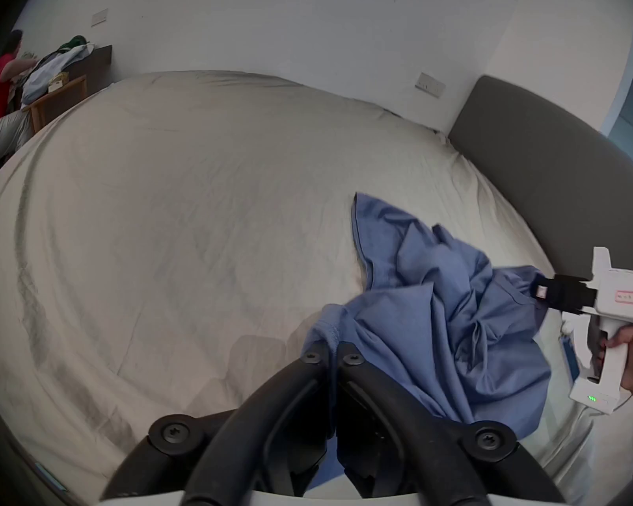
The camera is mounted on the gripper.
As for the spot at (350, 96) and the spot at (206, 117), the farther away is the spot at (350, 96).
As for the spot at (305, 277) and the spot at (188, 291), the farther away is the spot at (305, 277).
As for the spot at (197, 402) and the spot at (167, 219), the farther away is the spot at (167, 219).
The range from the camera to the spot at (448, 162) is 735 millimeters.
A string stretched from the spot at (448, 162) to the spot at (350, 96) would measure 672 millimeters.
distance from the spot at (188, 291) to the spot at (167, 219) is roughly 113 millimeters
